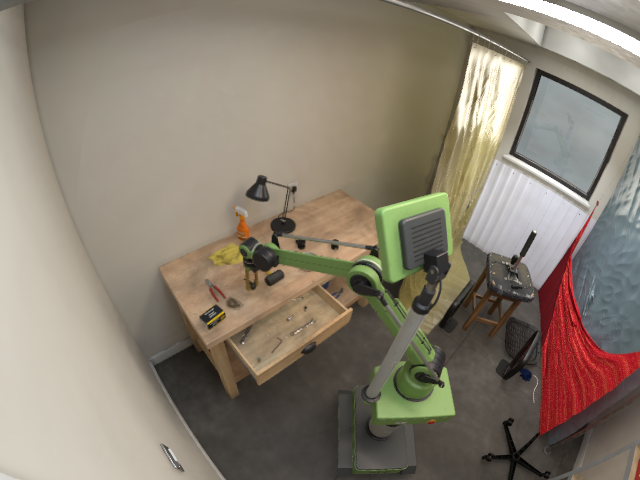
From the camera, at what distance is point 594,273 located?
2070 millimetres

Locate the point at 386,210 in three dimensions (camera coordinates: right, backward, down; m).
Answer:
(0.154, -0.708, -0.068)

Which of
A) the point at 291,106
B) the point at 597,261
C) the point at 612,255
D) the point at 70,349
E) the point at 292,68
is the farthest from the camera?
the point at 597,261

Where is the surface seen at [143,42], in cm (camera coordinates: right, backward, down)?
(-72.0, -94.7, -80.6)

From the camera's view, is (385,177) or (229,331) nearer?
(229,331)

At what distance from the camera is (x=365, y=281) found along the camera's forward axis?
1045 mm

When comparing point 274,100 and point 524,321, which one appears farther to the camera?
point 524,321

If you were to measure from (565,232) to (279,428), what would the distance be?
326.1cm

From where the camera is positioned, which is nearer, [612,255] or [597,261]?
[612,255]

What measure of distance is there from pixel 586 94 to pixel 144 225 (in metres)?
3.752

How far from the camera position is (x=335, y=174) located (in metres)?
2.340

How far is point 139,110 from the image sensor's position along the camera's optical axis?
1113 mm

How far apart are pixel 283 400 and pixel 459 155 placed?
2123 mm

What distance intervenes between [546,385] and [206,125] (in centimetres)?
319.4

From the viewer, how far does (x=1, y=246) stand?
26.9 centimetres

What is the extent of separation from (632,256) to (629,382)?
0.992m

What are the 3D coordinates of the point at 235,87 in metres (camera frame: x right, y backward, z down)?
(-0.420, -1.382, -0.759)

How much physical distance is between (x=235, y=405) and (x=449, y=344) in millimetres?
1811

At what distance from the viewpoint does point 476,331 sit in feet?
8.395

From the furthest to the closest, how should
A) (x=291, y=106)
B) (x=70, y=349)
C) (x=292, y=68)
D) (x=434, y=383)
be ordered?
(x=291, y=106), (x=292, y=68), (x=434, y=383), (x=70, y=349)

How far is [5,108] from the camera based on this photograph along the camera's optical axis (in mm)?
376

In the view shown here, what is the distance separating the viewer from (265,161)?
1799 millimetres

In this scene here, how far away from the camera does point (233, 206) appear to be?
1.817m
